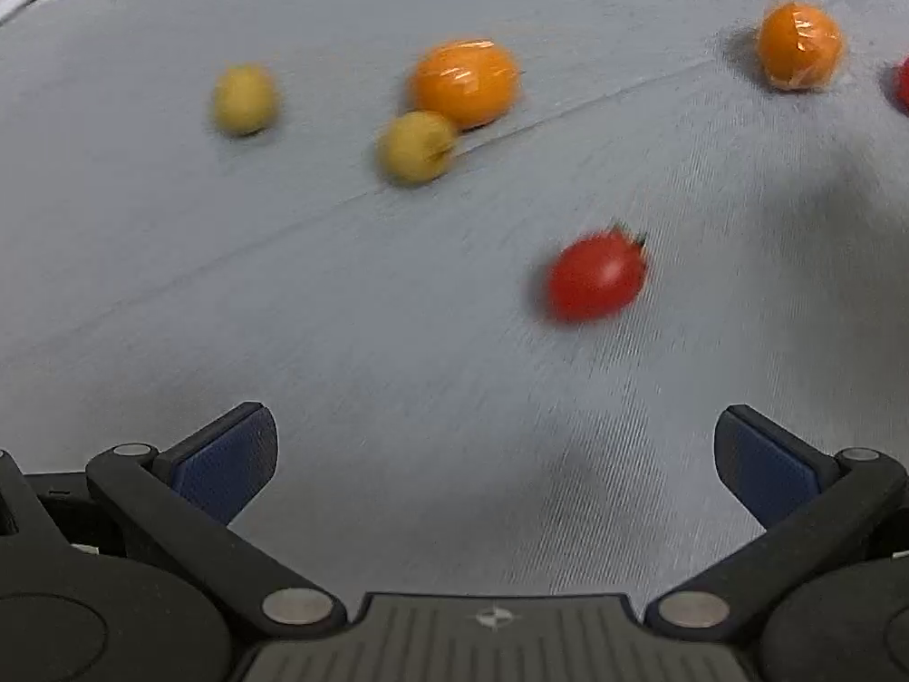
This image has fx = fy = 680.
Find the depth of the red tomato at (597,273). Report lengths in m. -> It's 0.206 metres away.
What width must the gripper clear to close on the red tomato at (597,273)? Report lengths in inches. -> Probably around 1.3 inches.
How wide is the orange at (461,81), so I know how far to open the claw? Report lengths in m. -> Looks like 0.037 metres.
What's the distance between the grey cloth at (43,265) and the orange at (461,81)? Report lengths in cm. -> It's about 18.6 centimetres.
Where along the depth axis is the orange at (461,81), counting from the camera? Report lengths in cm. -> Depth: 23.7 centimetres.
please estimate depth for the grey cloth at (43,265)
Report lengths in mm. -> The depth is 232 millimetres.
